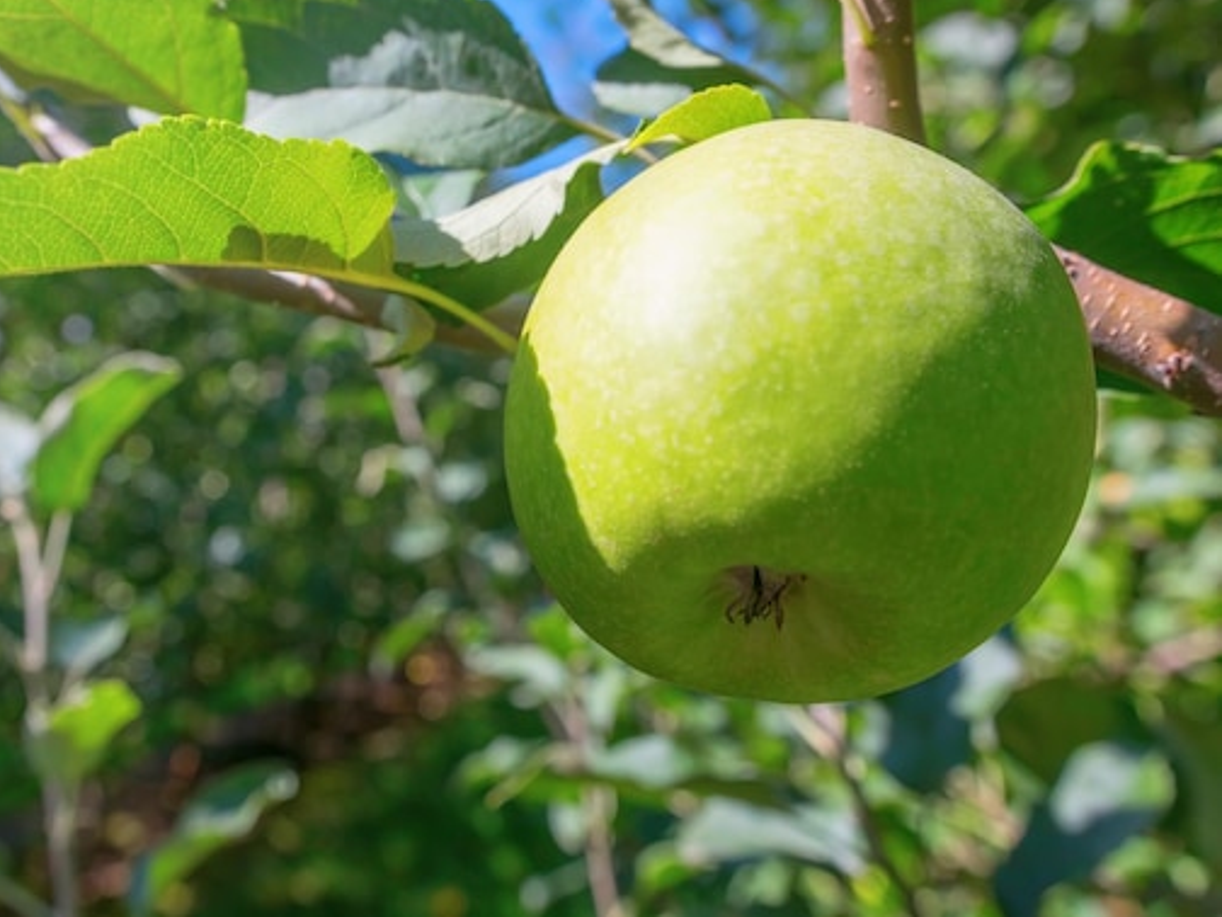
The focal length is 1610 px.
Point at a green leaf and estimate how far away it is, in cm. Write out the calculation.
Position in the image: (393, 69)
Edge pixels: (226, 13), (568, 124)
Span in pixels = √((568 − 226)² + (124 − 13)²) = 360 px
Actual span ≈ 6.1 cm
Distance from the camera = focal length × actual span ÷ span in pixels = 1610 × 6.1 ÷ 360 = 27.3 cm
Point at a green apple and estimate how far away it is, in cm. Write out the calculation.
Position in the image: (801, 416)
Edge pixels: (539, 571), (1058, 260)
Span in pixels = √((1058 − 539)² + (571 − 260)²) = 605 px
Actual span ≈ 7.1 cm
Distance from the camera = focal length × actual span ÷ span in pixels = 1610 × 7.1 ÷ 605 = 18.9 cm
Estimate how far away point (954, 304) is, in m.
0.184
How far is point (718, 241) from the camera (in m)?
0.190
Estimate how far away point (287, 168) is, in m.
0.202
